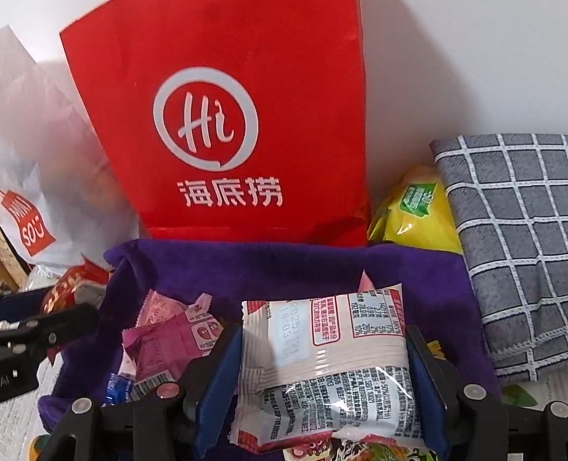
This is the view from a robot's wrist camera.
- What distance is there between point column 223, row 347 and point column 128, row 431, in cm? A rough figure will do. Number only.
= 4
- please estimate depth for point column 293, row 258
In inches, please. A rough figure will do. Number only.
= 11
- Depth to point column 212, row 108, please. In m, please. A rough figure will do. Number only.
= 0.20
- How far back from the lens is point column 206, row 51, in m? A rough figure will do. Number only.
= 0.17
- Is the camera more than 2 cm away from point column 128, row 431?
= Yes.
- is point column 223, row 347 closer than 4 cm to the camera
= No.
